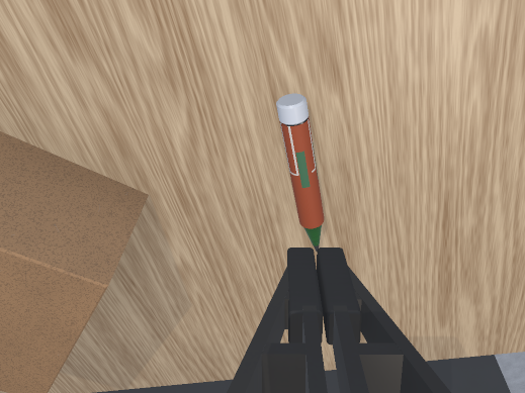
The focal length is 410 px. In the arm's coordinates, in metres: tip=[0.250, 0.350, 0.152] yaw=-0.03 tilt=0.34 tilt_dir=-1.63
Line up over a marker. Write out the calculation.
Marker: at (301, 163)
Going straight down, the gripper lands at: (306, 140)
Offset right in the image ≈ -0.002 m
Offset up in the image ≈ -0.012 m
Image right, in the arm's axes = (cos(yaw), sin(yaw)) = (cos(-0.03), sin(-0.03)) = (1.000, -0.030)
Image up, in the arm's axes = (-sin(yaw), cos(yaw)) = (0.030, 1.000)
Move = offset right × image right + offset up × image up = -0.002 × (1.000, -0.030) + (-0.012) × (0.030, 1.000) = (-0.002, -0.012) m
Goal = tip + move = (0.250, 0.350) + (-0.002, -0.012) = (0.248, 0.338) m
Distance to move = √((-0.002)² + (-0.012)²) = 0.012 m
Lined up before the move (within 0.02 m)? 0.012 < 0.02, so yes
